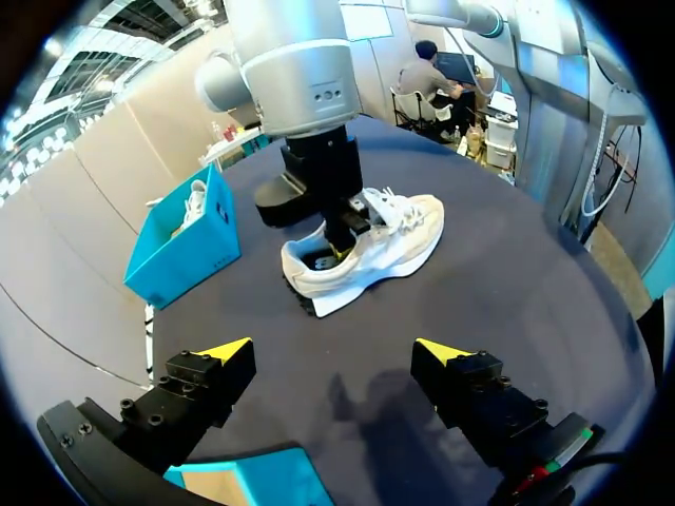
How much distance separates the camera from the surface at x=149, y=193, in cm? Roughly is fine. 178 cm from the camera.
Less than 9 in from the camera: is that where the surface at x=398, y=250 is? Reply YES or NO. NO
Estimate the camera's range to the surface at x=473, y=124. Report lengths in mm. Estimated at 1825 mm.
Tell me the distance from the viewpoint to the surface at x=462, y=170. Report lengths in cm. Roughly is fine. That's 47 cm.
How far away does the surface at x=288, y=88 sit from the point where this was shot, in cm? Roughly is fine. Roughly 13 cm from the viewpoint.
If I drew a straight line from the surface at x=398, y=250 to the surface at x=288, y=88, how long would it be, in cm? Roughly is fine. Just about 25 cm.
